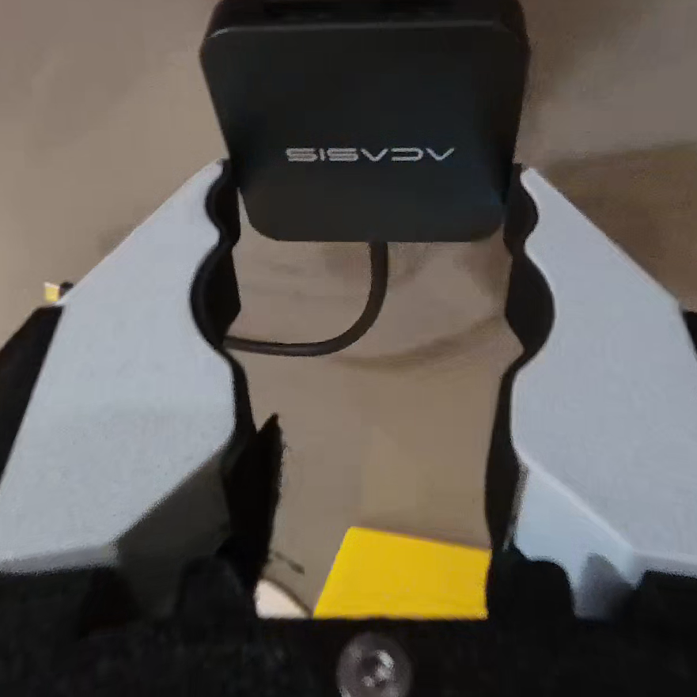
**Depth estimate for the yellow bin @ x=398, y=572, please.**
316 millimeters

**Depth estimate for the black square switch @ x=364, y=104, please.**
116 millimeters

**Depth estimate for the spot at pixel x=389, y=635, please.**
58 millimeters

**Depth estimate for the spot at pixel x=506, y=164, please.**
128 millimeters

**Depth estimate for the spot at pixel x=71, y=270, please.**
270 millimeters

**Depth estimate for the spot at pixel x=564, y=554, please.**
73 millimeters

